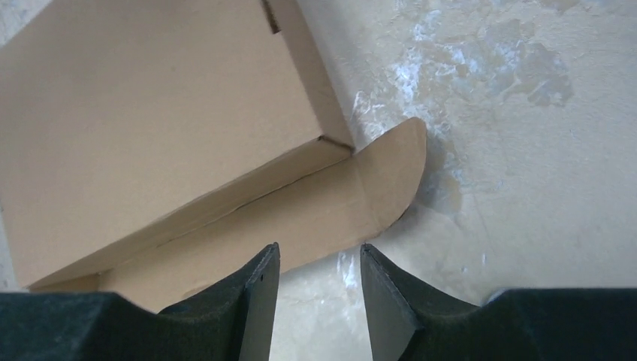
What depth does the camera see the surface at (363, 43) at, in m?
0.216 m
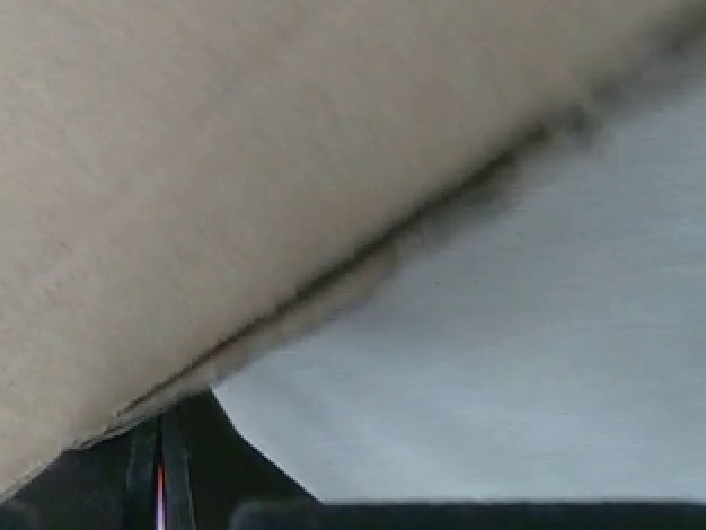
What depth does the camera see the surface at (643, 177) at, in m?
0.137 m
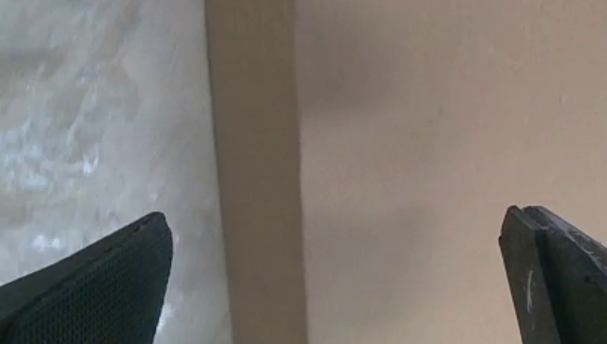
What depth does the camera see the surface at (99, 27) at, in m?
0.194 m
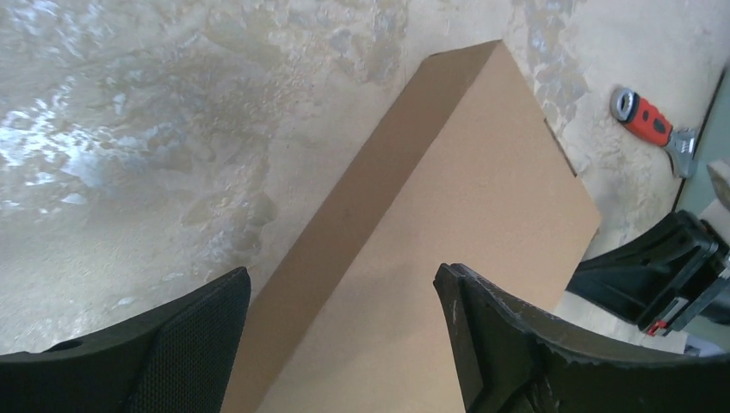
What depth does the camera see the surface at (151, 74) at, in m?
0.167 m
